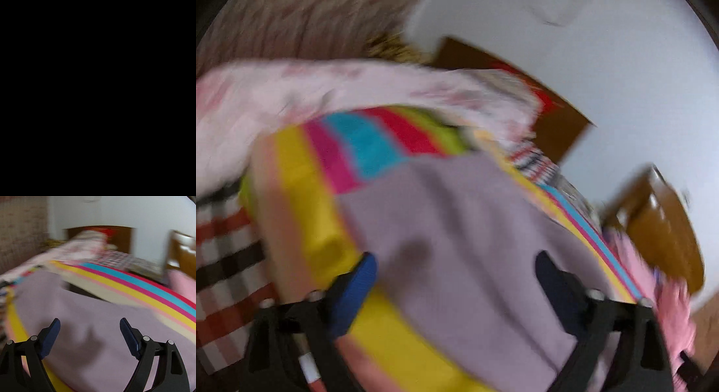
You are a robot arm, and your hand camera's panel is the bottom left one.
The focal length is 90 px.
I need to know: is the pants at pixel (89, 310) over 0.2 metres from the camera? Yes
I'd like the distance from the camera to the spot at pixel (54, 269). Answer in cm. 45.6 centimetres
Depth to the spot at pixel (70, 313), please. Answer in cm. 23.5 centimetres
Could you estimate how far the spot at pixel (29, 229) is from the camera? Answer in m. 1.221 metres
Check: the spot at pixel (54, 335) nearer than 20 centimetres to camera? Yes
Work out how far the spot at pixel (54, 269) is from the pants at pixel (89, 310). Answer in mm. 349 millimetres
